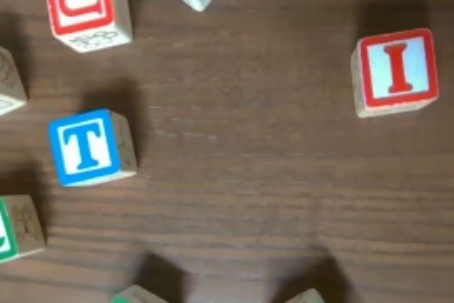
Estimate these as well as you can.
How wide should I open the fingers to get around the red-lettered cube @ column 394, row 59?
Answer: about 3.2cm
